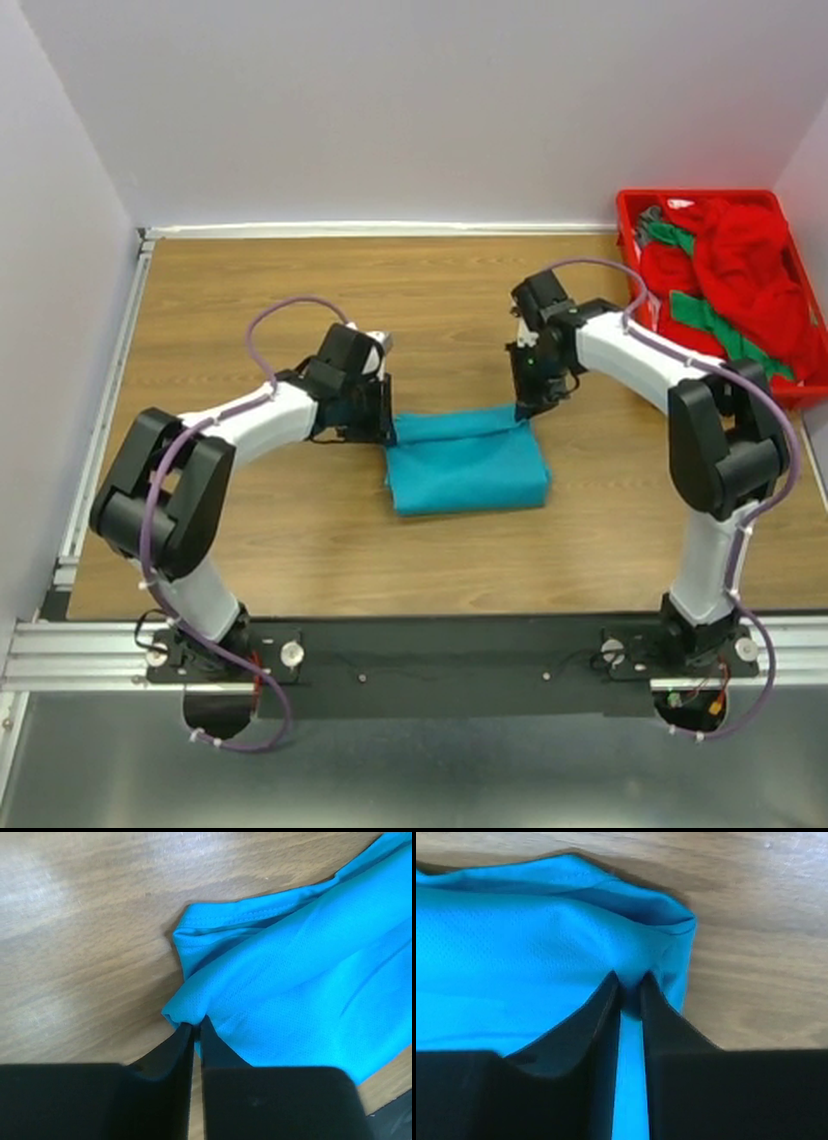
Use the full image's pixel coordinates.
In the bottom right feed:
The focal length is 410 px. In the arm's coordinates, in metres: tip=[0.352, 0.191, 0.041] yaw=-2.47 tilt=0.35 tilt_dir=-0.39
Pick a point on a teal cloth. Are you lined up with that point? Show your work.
Teal cloth: pixel (498, 967)
Going straight down, the gripper lands at: (629, 981)
Offset right in the image ≈ -0.051 m
Offset up in the image ≈ 0.000 m
Image right, in the arm's axes = (cos(yaw), sin(yaw)) = (cos(-2.47), sin(-2.47)) = (-0.783, -0.622)
Image up, in the arm's axes = (-sin(yaw), cos(yaw)) = (0.622, -0.783)
Move = offset right × image right + offset up × image up = -0.051 × (-0.783, -0.622) + 0.000 × (0.622, -0.783) = (0.040, 0.032) m
Target = tip + move = (0.352, 0.191) + (0.040, 0.032) = (0.392, 0.223) m
Length of the move = √(0.040² + 0.032²) = 0.051 m
Lined up (within 0.02 m)? 0.051 ≥ 0.02, so no
